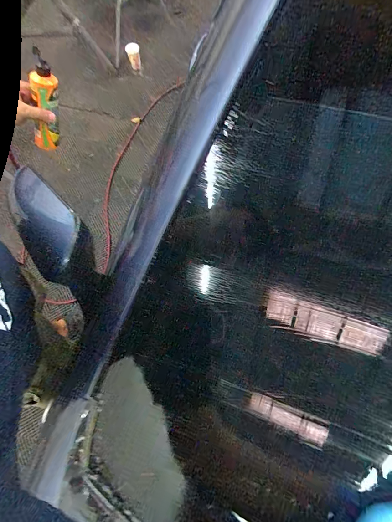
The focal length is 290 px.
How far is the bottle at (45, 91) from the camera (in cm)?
62.5
